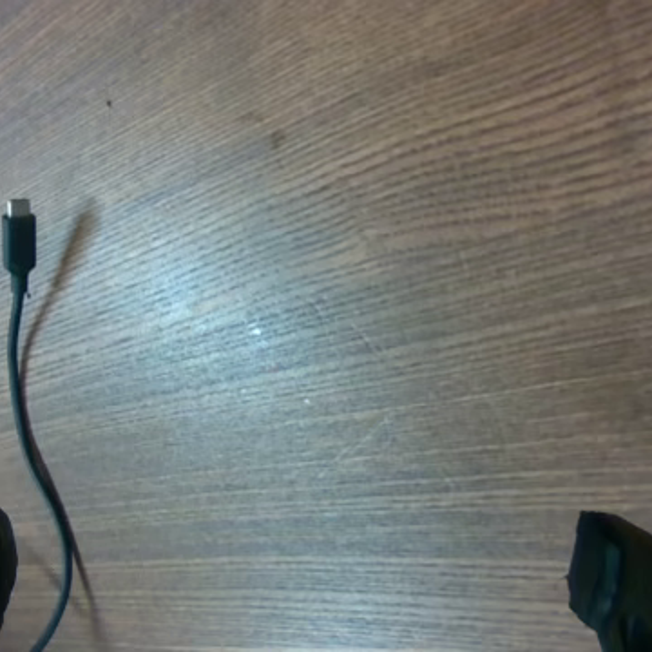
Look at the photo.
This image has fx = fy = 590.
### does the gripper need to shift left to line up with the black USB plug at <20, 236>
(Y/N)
Y.

